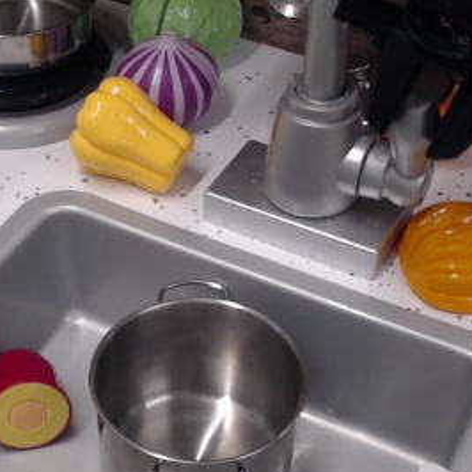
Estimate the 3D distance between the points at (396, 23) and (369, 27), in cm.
1.1
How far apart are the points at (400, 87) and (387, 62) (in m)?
0.012
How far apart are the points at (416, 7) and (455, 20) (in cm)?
1.9
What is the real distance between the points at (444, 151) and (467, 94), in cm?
2.4
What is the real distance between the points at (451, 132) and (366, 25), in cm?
5.6
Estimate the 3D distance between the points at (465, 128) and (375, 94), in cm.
3.8
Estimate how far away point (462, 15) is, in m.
0.391
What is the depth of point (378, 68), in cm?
42.0
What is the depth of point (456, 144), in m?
0.433
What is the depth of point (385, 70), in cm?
41.8
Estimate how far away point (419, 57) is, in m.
0.408
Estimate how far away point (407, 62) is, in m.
0.412
